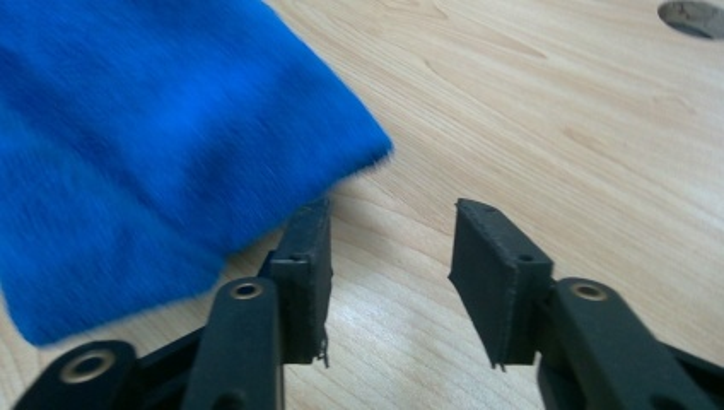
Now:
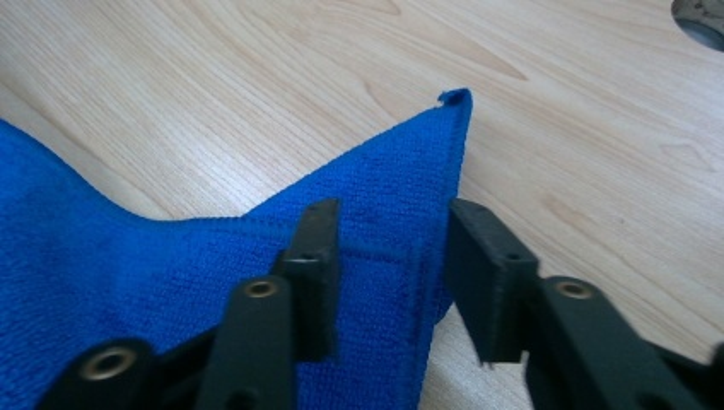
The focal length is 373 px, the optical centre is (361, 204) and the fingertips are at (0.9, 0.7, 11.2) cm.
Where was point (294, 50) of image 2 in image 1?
[371, 41]
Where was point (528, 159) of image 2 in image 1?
[550, 106]
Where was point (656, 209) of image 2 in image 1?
[651, 136]
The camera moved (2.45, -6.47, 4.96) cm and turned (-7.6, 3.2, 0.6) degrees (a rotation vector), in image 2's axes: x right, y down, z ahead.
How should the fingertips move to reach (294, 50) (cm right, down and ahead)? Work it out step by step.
Same point in image 1: (371, 41)
Lens distortion: small
With the camera's turn undone = (371, 41) rotated by (7.6, -3.2, -0.6) degrees = (348, -22)
Shift in y = -22 − 50 = -72 px
Pixels from centre = -22 − 204 = -226 px
Depth = (focal length × move down − pixels from centre × move ahead) / shift = (373 × (-6.47) − (-226) × 4.96) / (-72) = (-2413.31 − (-1120.96)) / (-72) = -1292.35 / (-72) = 17.9 cm
Right of the camera = (x − centre x) × depth / focal length = (294 − 361) × 17.9 / 373 = -3.2 cm
Down from the camera = (y − centre y) × depth / focal length = (50 − 204) × 17.9 / 373 = -7.4 cm
From the fingertips = (right, down, depth) − fingertips = (-3.2, -7.4, 17.9) − (0.9, 0.7, 11.2) = (-4.1, -8.1, 6.7) cm
Would the fingertips close on that exact spot? no
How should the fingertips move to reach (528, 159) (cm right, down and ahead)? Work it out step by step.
Same point in image 1: (550, 106)
Lens distortion: small
With the camera's turn undone = (550, 106) rotated by (7.6, -3.2, -0.6) degrees = (531, 52)
Shift in y = 52 − 159 = -107 px
Pixels from centre = 52 − 204 = -152 px
Depth = (focal length × move down − pixels from centre × move ahead) / shift = (373 × (-6.47) − (-152) × 4.96) / (-107) = (-2413.31 − (-753.92)) / (-107) = -1659.39 / (-107) = 15.5 cm
Right of the camera = (x − centre x) × depth / focal length = (528 − 361) × 15.5 / 373 = 6.9 cm
Down from the camera = (y − centre y) × depth / focal length = (159 − 204) × 15.5 / 373 = -1.9 cm
From the fingertips = (right, down, depth) − fingertips = (6.9, -1.9, 15.5) − (0.9, 0.7, 11.2) = (6.0, -2.6, 4.3) cm
Would the fingertips close on that exact spot? no
